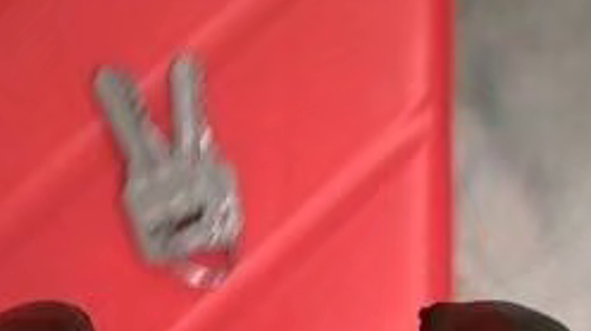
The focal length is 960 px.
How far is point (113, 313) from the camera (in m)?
0.224
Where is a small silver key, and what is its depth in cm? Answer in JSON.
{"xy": [182, 196], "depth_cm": 22.7}
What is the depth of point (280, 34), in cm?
23.4
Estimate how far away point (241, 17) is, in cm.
23.4
